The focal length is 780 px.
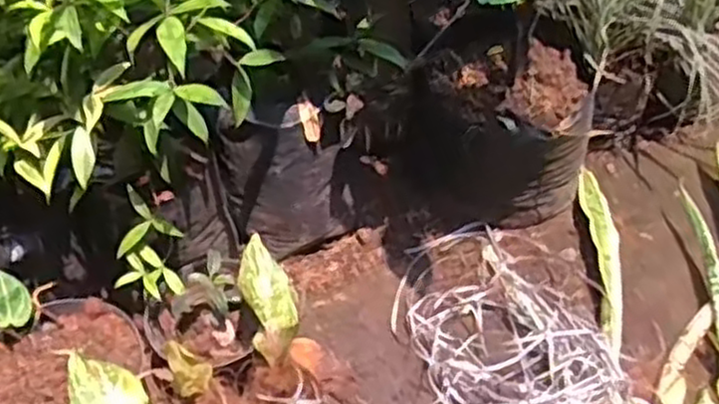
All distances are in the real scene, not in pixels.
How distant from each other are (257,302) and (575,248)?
45.2cm

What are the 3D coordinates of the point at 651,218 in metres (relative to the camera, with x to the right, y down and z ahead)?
(0.388, 0.021, 1.048)

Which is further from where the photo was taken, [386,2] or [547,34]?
[547,34]

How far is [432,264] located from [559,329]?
0.22 meters

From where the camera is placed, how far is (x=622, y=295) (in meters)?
0.97

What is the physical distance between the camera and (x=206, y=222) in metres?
0.94

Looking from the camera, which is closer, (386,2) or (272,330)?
(272,330)

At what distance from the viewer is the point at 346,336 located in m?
0.97

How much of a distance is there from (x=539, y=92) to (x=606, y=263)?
231 mm

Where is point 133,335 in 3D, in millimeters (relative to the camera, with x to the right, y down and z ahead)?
(-240, 142, 828)

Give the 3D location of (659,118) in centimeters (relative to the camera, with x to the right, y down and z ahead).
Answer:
(43.0, -11.9, 112.6)

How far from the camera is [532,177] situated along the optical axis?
1017 millimetres

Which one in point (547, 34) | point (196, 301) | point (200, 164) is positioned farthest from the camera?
point (547, 34)

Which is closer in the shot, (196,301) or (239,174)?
(196,301)

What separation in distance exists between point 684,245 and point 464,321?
1.002 feet

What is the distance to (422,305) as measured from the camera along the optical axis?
37.92 inches

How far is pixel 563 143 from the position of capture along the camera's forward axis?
0.97 m

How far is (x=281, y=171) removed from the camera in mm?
976

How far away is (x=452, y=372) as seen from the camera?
0.88 meters

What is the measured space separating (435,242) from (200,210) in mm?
311

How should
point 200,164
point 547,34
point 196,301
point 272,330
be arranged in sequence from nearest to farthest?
1. point 272,330
2. point 196,301
3. point 200,164
4. point 547,34

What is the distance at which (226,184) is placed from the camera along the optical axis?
39.11 inches

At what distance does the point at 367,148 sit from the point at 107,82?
505mm
